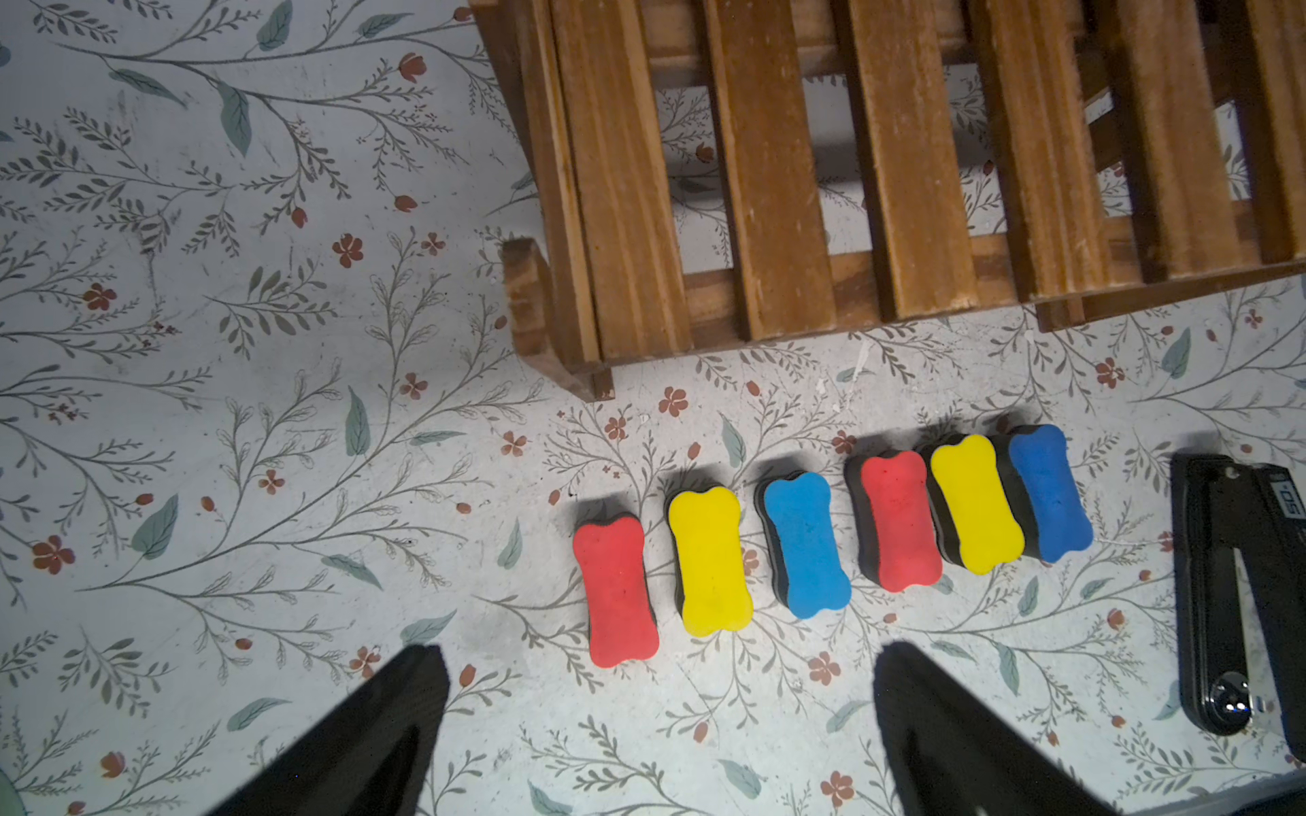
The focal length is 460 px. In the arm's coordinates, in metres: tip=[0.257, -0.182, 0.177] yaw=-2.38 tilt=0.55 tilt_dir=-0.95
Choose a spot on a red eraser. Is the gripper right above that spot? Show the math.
Red eraser: at (609, 545)
Where the gripper would land: (627, 535)
Offset right in the picture ≈ -0.009 m
Offset up in the picture ≈ -0.004 m
Picture right, in the arm's axes = (cos(yaw), sin(yaw)) = (cos(-2.38), sin(-2.38)) = (-0.724, -0.690)
Picture up, in the arm's axes = (-sin(yaw), cos(yaw)) = (0.690, -0.724)
Move = offset right * picture right + offset up * picture up = -0.009 * (-0.724, -0.690) + (-0.004) * (0.690, -0.724) = (0.004, 0.009) m
Target = tip + move = (0.257, -0.182) + (0.004, 0.009) = (0.261, -0.173) m
Distance to move = sqrt(0.004^2 + 0.009^2) = 0.010 m
Lined up (within 0.02 m)? 0.010 < 0.02, so yes
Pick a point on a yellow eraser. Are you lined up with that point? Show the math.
Yellow eraser: at (714, 596)
Where the gripper would land: (627, 535)
Offset right in the picture ≈ 0.046 m
Offset up in the picture ≈ -0.030 m
Picture right, in the arm's axes = (cos(yaw), sin(yaw)) = (cos(-2.38), sin(-2.38)) = (-0.724, -0.690)
Picture up, in the arm's axes = (-sin(yaw), cos(yaw)) = (0.690, -0.724)
Move = offset right * picture right + offset up * picture up = 0.046 * (-0.724, -0.690) + (-0.030) * (0.690, -0.724) = (-0.054, -0.010) m
Target = tip + move = (0.257, -0.182) + (-0.054, -0.010) = (0.203, -0.192) m
Distance to move = sqrt((-0.054)^2 + (-0.010)^2) = 0.055 m
Lined up (within 0.02 m)? 0.055 >= 0.02, so no
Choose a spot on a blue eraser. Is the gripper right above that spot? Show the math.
Blue eraser: at (809, 579)
Where the gripper would land: (627, 535)
Offset right in the picture ≈ 0.097 m
Offset up in the picture ≈ -0.022 m
Picture right, in the arm's axes = (cos(yaw), sin(yaw)) = (cos(-2.38), sin(-2.38)) = (-0.724, -0.690)
Picture up, in the arm's axes = (-sin(yaw), cos(yaw)) = (0.690, -0.724)
Move = offset right * picture right + offset up * picture up = 0.097 * (-0.724, -0.690) + (-0.022) * (0.690, -0.724) = (-0.085, -0.051) m
Target = tip + move = (0.257, -0.182) + (-0.085, -0.051) = (0.172, -0.233) m
Distance to move = sqrt((-0.085)^2 + (-0.051)^2) = 0.099 m
Lined up (within 0.02 m)? 0.099 >= 0.02, so no
